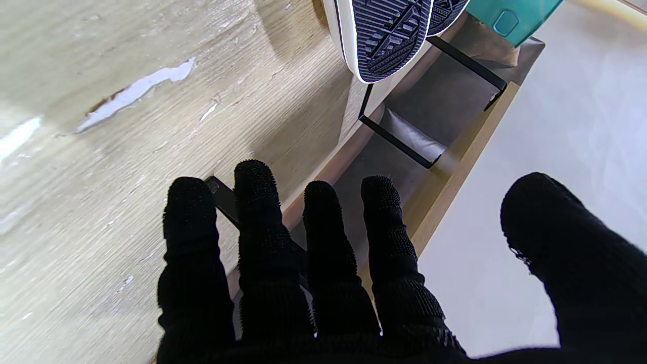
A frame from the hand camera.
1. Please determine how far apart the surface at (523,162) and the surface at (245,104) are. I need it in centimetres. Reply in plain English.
The surface at (245,104) lies at a distance from the surface at (523,162) of about 56.0cm.
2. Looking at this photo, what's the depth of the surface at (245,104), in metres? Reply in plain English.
From the viewpoint of this photo, the surface at (245,104) is 0.193m away.
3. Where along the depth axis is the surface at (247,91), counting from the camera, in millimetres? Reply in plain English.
From the viewpoint of this photo, the surface at (247,91) is 189mm away.
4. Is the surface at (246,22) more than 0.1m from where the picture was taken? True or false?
true
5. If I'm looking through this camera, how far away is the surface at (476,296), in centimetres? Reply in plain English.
The surface at (476,296) is at a depth of 44.1cm.
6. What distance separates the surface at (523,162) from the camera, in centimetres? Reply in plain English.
The surface at (523,162) lies at roughly 54.1cm from the camera.
